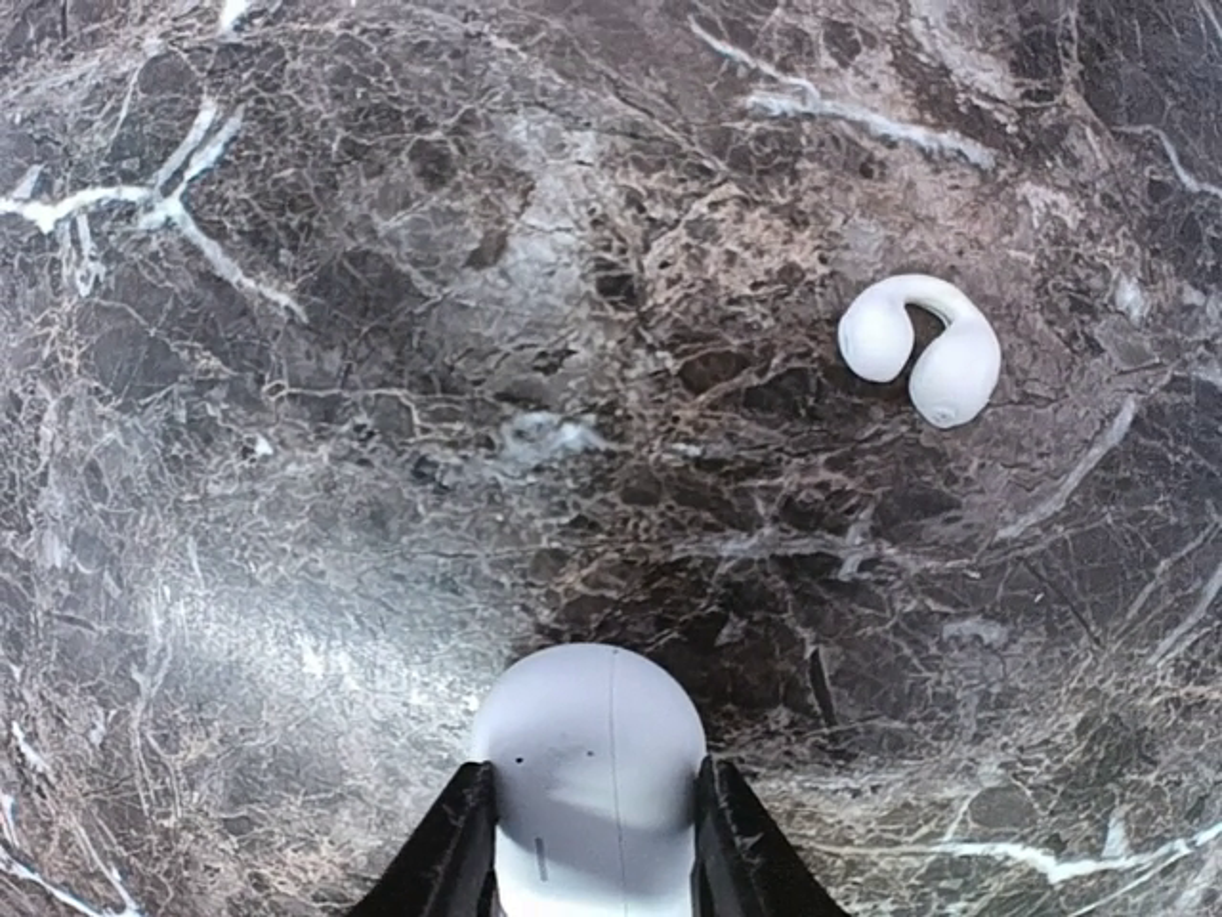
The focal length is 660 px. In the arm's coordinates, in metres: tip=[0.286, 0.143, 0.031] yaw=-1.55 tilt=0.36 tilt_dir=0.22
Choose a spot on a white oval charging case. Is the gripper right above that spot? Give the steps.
White oval charging case: at (589, 755)
Spot straight below the gripper: (595, 792)
Gap right in the picture ≈ -0.001 m
Gap up in the picture ≈ 0.011 m
Picture right, in the arm's axes = (cos(yaw), sin(yaw)) = (cos(-1.55), sin(-1.55)) = (0.021, -1.000)
Picture up, in the arm's axes = (-sin(yaw), cos(yaw)) = (1.000, 0.021)
Move = gap right × picture right + gap up × picture up = -0.001 × (0.021, -1.000) + 0.011 × (1.000, 0.021) = (0.011, 0.001) m
Target = tip + move = (0.286, 0.143) + (0.011, 0.001) = (0.297, 0.144) m
Distance to move = √(0.011² + 0.001²) = 0.011 m
Lined up (within 0.02 m)? 0.011 < 0.02, so yes
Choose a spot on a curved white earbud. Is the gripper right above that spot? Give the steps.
Curved white earbud: at (921, 348)
Spot straight below the gripper: (595, 792)
Gap right in the picture ≈ 0.053 m
Gap up in the picture ≈ 0.070 m
Picture right, in the arm's axes = (cos(yaw), sin(yaw)) = (cos(-1.55), sin(-1.55)) = (0.021, -1.000)
Picture up, in the arm's axes = (-sin(yaw), cos(yaw)) = (1.000, 0.021)
Move = gap right × picture right + gap up × picture up = 0.053 × (0.021, -1.000) + 0.070 × (1.000, 0.021) = (0.071, -0.052) m
Target = tip + move = (0.286, 0.143) + (0.071, -0.052) = (0.357, 0.091) m
Distance to move = √(0.071² + (-0.052)²) = 0.088 m
Lined up (within 0.02 m)? 0.088 ≥ 0.02, so no
